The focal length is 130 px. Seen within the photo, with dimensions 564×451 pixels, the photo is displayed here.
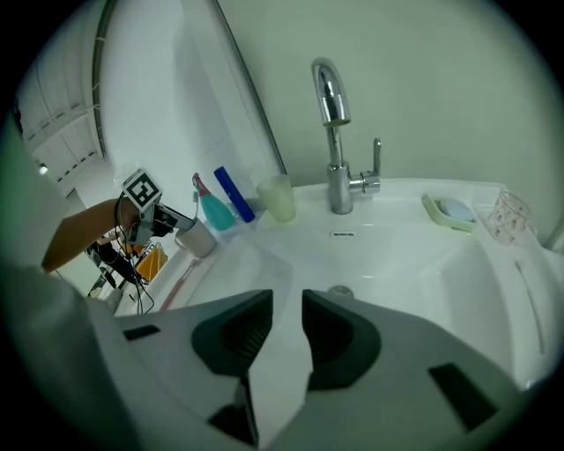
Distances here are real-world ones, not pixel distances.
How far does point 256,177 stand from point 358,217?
33.1 centimetres

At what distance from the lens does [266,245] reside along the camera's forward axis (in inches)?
14.69

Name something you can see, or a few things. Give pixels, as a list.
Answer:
- soap dish (451, 210)

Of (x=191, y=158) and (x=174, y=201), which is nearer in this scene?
(x=191, y=158)

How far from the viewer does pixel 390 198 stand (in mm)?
264

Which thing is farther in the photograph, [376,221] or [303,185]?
[303,185]

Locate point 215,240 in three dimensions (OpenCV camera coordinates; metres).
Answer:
(-0.224, 0.051, 0.381)

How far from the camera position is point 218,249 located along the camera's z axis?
356 millimetres

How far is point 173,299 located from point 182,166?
0.546m

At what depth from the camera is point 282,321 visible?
274mm

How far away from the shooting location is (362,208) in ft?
0.909

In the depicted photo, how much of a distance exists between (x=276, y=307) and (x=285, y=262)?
12.6 centimetres

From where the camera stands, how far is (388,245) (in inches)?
9.37

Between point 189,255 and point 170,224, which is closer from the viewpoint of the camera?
point 170,224

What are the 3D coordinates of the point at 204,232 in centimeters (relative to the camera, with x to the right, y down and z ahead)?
(-23.6, 2.4, 33.9)

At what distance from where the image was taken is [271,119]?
14.72 inches

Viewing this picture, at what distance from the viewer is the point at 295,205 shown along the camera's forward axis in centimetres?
35.9

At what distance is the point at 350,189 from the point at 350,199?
1.02 inches
